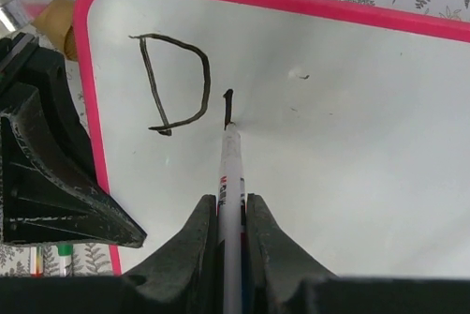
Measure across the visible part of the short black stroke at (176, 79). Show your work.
Actual size ≈ 2.8 cm
Edge pixels: (150, 85), (210, 73)
Apparent size = sqrt((210 - 150)^2 + (85 - 73)^2) = 61 px
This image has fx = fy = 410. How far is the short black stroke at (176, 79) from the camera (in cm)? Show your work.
Distance = focal length * actual size / apparent size = 410 * 2.8 / 61 = 18.8 cm
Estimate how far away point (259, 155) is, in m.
0.196
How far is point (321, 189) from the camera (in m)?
0.204
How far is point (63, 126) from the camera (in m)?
0.212
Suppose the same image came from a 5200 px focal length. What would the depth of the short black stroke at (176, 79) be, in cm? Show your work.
Distance = focal length * actual size / apparent size = 5200 * 2.8 / 61 = 238.7 cm
